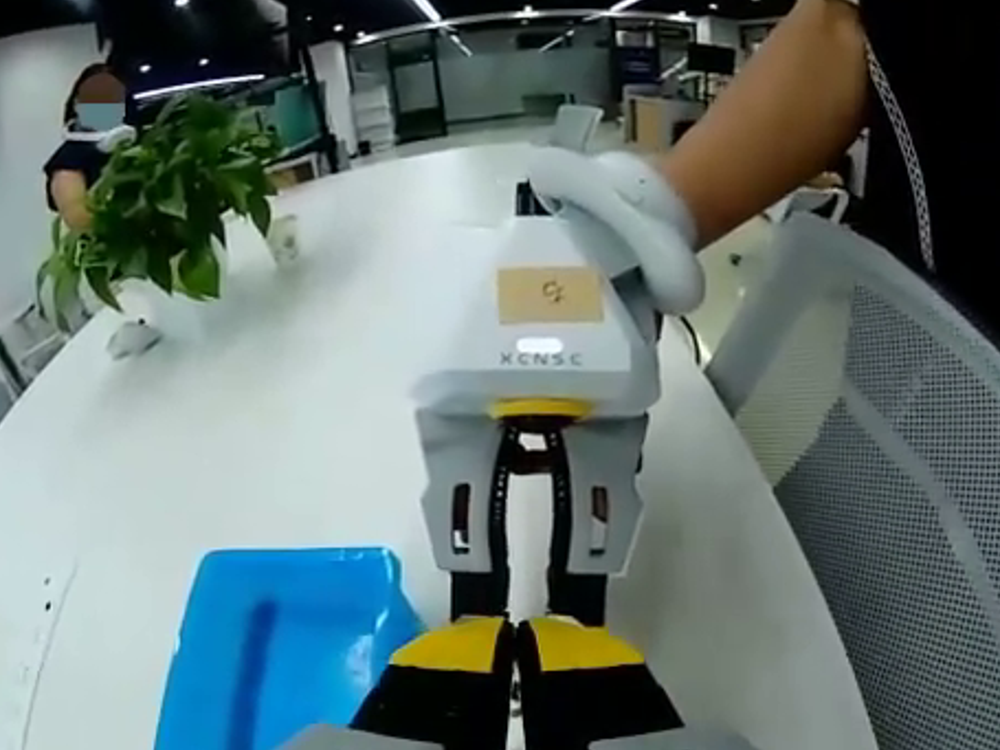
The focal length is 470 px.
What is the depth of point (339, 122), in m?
5.412
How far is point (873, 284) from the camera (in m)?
0.236
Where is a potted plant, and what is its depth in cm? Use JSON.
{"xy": [163, 196], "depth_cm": 36.9}
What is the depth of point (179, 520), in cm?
29.9
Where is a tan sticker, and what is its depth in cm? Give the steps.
Position in the image: (535, 295)
Edges: (497, 296), (600, 293)
Apparent size = sqrt((600 - 497)^2 + (296 - 293)^2) = 103 px
Real size ≈ 2.5 cm
Depth = focal length * real size / apparent size = 470 * 2.5 / 103 = 11.4 cm
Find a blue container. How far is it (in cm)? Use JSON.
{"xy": [291, 632], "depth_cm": 22.7}
